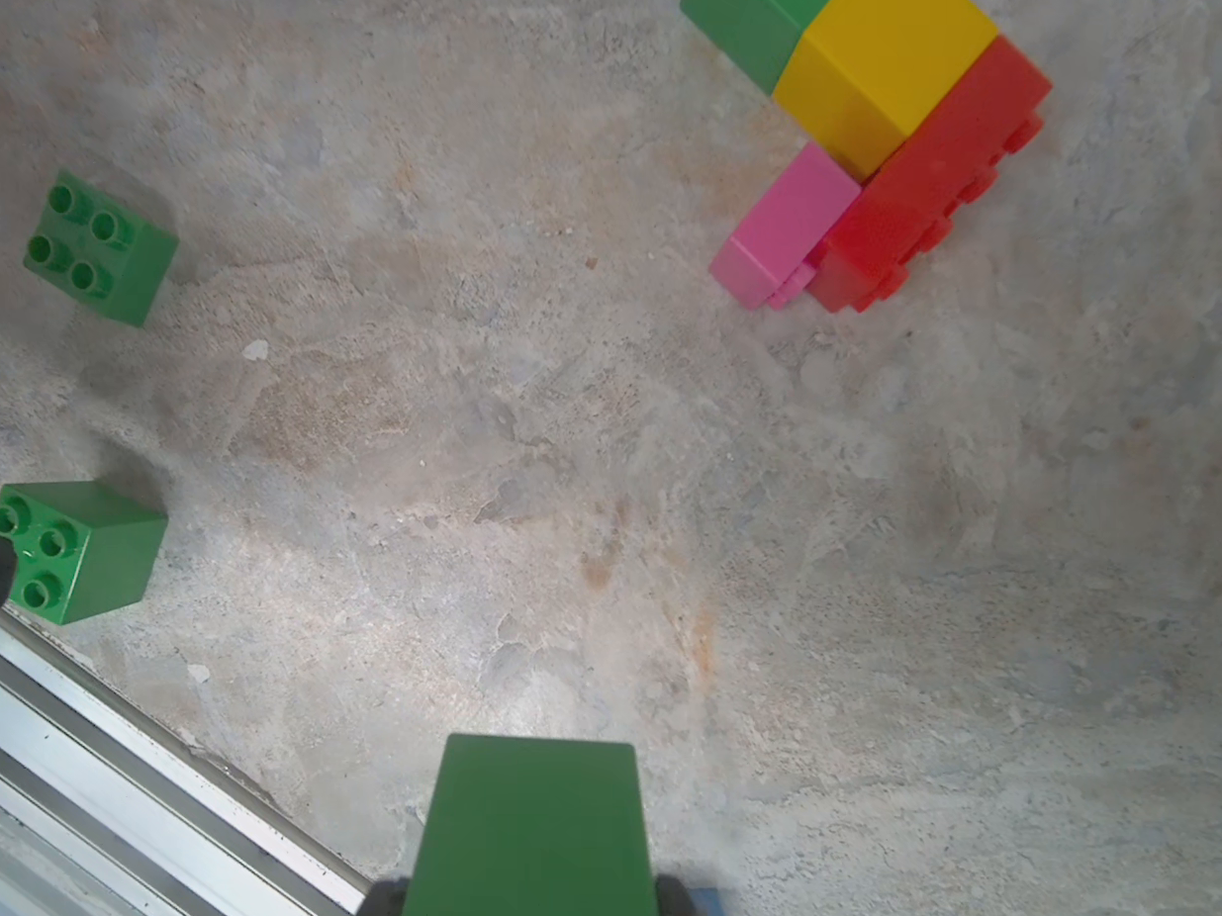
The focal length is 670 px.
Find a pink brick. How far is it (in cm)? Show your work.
Location: (763, 271)
Opposite edges: (756, 204), (811, 251)
Size in the image = sqrt((811 - 756)**2 + (251 - 204)**2) = 72 px
True size ~ 2.0 cm
Depth = focal length * true size / size in the image = 670 * 2.0 / 72 = 18.6 cm
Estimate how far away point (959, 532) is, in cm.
21.7
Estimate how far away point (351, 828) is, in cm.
24.7
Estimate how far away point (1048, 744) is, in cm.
22.0
